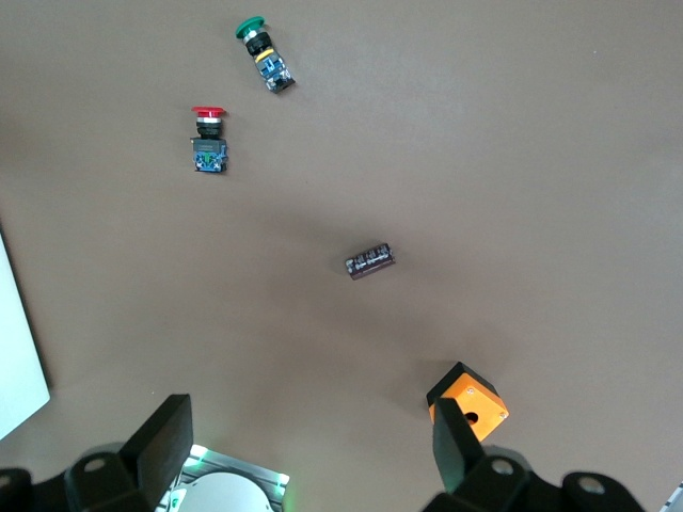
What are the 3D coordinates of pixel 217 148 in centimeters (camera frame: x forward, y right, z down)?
(50.8, -15.7, -13.4)

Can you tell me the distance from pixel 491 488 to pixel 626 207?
560 millimetres

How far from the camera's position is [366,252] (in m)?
0.562

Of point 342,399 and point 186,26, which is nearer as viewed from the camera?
point 186,26

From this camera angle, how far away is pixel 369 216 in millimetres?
550

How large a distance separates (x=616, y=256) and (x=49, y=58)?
0.777 meters

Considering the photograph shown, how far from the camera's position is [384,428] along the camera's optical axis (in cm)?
63.9

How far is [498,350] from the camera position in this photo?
0.595 meters

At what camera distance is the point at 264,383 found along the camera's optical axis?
62.5cm

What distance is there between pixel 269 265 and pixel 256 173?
0.126 meters

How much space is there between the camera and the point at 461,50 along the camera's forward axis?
49.1 centimetres

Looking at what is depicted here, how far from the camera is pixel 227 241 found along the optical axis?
56.8 cm

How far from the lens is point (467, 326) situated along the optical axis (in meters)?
0.587

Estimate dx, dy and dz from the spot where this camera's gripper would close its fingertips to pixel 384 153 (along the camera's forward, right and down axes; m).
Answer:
(0.363, 0.062, -0.193)

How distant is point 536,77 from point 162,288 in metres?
0.566

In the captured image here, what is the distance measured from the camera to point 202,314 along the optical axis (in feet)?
1.964

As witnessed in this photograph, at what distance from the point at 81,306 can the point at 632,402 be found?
2.717 feet

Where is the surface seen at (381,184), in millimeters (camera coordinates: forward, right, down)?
(538, 48, -96)

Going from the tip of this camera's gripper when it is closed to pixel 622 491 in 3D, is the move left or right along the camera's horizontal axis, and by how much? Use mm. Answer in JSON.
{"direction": "right", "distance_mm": 76}

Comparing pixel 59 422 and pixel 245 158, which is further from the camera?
pixel 59 422

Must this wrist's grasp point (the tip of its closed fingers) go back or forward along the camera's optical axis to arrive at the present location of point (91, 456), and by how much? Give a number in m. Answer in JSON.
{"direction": "back", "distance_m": 0.041}

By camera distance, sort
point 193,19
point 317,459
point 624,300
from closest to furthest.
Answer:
point 193,19, point 624,300, point 317,459

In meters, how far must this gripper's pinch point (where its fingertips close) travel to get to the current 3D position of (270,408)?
0.514

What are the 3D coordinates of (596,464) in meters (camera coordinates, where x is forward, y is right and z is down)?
(0.640, 0.394, 0.324)

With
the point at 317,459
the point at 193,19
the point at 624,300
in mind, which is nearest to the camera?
the point at 193,19

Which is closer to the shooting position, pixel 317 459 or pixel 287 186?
pixel 287 186

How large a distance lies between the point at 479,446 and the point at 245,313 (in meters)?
0.513
